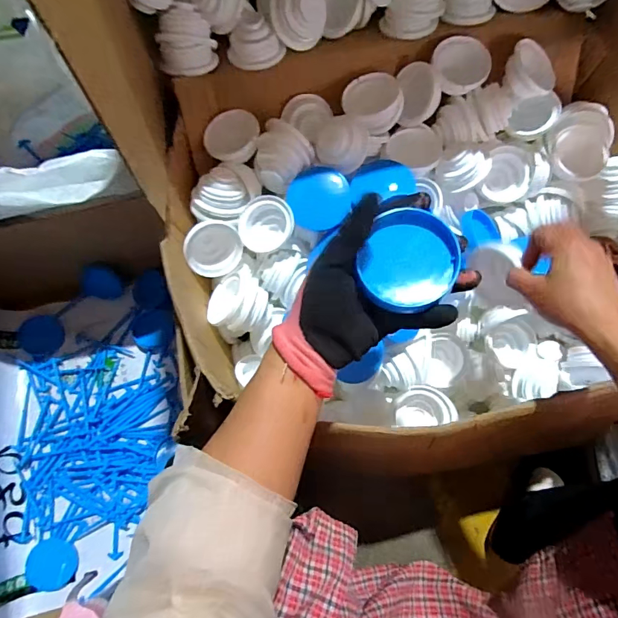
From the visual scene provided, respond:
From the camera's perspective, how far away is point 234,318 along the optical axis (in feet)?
1.69

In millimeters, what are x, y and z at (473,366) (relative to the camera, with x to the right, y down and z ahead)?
(226, 80, 565)

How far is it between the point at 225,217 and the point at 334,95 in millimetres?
226

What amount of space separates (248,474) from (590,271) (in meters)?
0.32

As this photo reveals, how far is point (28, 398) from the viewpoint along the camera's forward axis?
0.78 meters

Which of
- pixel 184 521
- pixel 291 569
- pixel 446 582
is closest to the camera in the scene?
pixel 184 521

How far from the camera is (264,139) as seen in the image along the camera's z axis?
1.818 feet

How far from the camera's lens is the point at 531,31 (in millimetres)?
598

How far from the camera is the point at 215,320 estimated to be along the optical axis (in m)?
0.54

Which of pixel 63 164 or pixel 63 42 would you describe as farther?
pixel 63 164

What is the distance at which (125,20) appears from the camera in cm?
49.2

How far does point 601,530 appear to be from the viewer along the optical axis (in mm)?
388

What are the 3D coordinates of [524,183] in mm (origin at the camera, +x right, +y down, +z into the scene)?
(295, -169, 581)

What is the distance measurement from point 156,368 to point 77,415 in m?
0.16

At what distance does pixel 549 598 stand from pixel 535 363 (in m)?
0.29

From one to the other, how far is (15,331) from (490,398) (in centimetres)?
85.7

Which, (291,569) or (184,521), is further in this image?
(291,569)

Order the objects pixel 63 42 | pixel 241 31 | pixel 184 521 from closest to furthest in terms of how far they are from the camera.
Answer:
pixel 184 521, pixel 63 42, pixel 241 31

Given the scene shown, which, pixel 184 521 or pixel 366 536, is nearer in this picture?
pixel 184 521

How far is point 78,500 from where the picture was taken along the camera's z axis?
0.71m

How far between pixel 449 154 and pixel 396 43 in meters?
0.16

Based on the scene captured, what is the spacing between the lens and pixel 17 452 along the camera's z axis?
732 millimetres

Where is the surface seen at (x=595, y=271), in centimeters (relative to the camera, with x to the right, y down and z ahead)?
(24.3, -3.0, 35.2)
